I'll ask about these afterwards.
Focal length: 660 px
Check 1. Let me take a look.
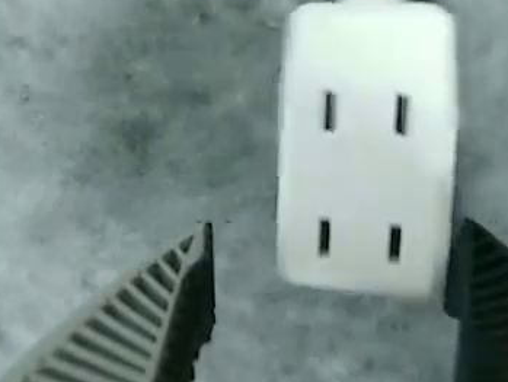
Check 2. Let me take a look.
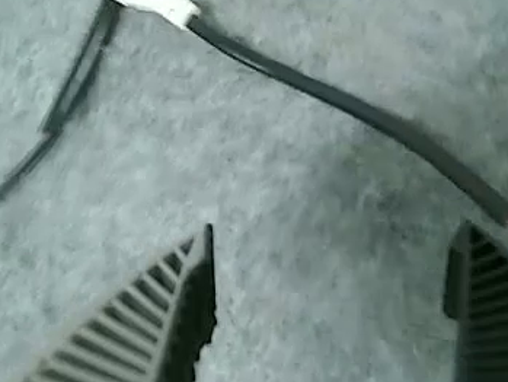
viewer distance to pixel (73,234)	20.8 cm.
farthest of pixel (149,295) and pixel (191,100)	Pixel (191,100).
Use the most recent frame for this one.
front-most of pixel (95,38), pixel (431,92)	Pixel (431,92).
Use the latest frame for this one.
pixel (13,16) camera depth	23.9 cm.
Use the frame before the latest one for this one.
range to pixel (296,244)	12.8 cm.
